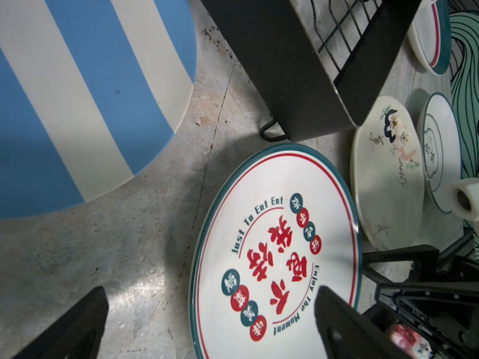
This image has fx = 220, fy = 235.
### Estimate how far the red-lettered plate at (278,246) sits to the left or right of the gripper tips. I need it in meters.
0.063 m to the right

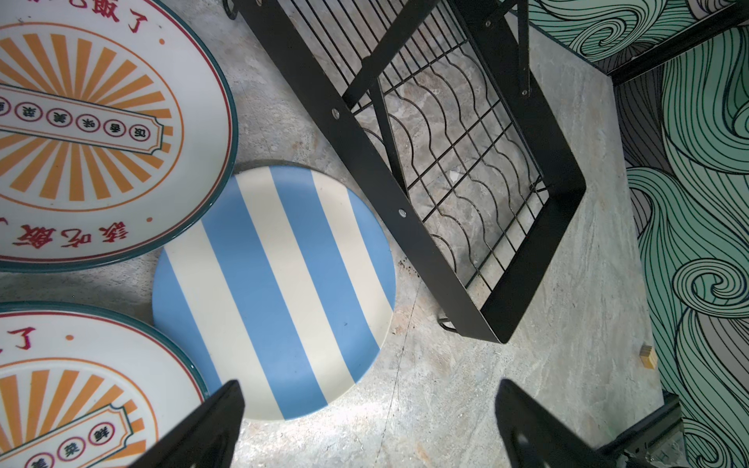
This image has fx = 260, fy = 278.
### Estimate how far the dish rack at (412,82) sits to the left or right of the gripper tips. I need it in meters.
0.054 m to the right

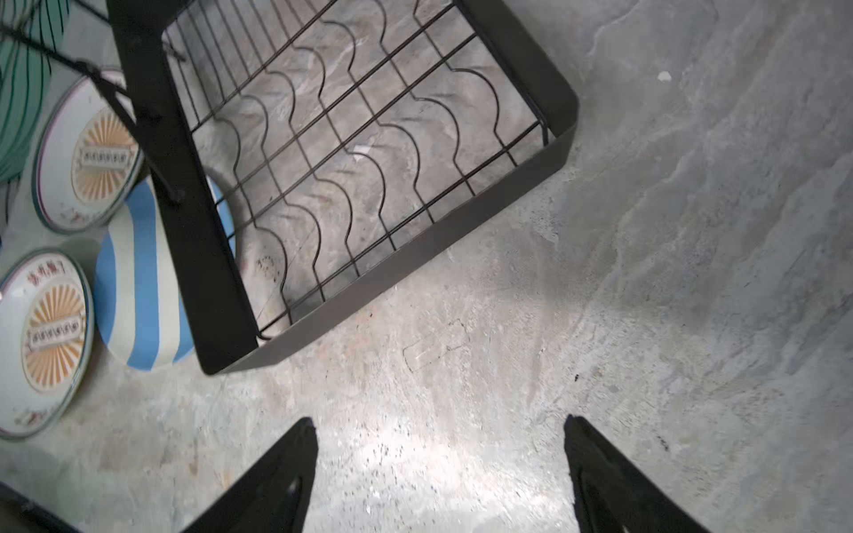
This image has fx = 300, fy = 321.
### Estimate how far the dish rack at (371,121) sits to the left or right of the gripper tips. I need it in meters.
0.053 m to the left

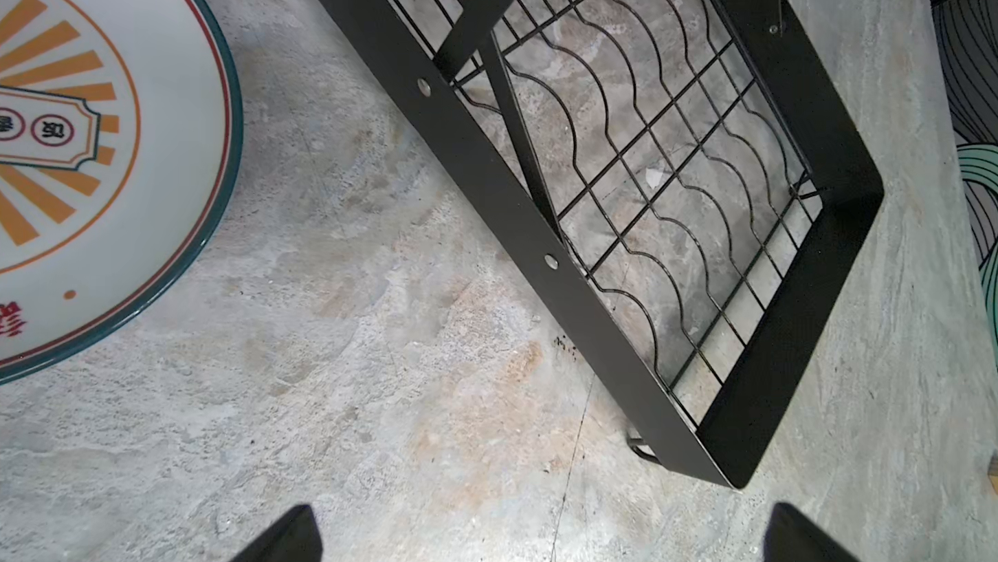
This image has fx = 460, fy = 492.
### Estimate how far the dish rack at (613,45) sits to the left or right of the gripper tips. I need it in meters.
0.053 m to the right

